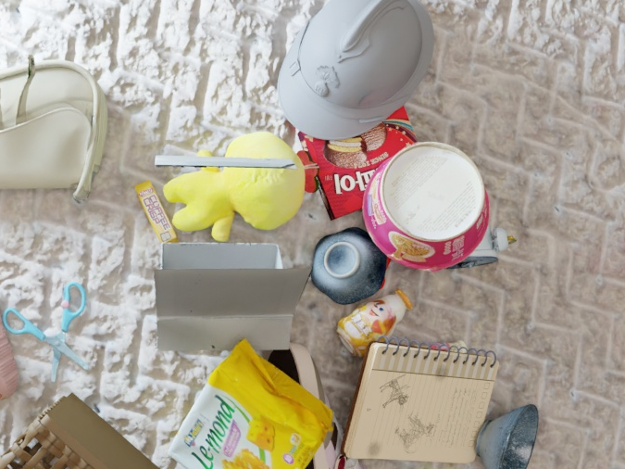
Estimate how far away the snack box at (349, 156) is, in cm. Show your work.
Edge pixels: (301, 161), (415, 134)
True size across the view ≈ 16.6 cm
Apparent size = √((415 − 301)² + (161 − 134)²) = 117 px
Focal length ≈ 850 px
Depth = focal length × true size / apparent size = 850 × 16.6 / 117 = 120.6 cm
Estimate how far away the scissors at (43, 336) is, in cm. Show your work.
Edge pixels: (3, 325), (86, 290)
True size across the view ≈ 11.9 cm
Apparent size = √((86 − 3)² + (325 − 290)²) = 90 px
Depth = focal length × true size / apparent size = 850 × 11.9 / 90 = 112.4 cm
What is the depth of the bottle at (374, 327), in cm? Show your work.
Edge pixels: (343, 344), (407, 295)
True size across the view ≈ 11.3 cm
Apparent size = √((407 − 343)² + (344 − 295)²) = 81 px
Depth = focal length × true size / apparent size = 850 × 11.3 / 81 = 118.6 cm
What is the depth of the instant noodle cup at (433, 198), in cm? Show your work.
Edge pixels: (425, 141), (426, 270)
True size across the view ≈ 17.3 cm
Apparent size = √((426 − 425)² + (270 − 141)²) = 129 px
Depth = focal length × true size / apparent size = 850 × 17.3 / 129 = 114.0 cm
